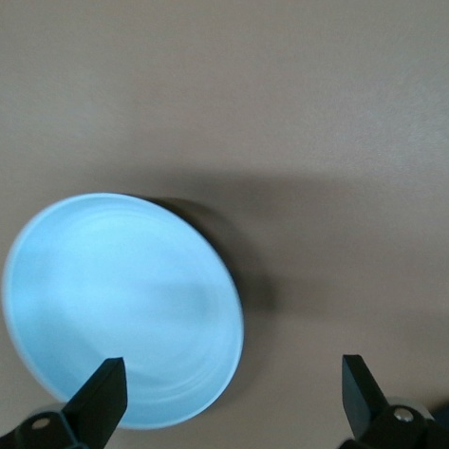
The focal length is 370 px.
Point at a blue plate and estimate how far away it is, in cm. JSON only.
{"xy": [111, 277], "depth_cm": 31.0}
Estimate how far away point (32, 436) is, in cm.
9.8
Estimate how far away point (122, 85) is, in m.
0.283
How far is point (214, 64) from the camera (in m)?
0.266
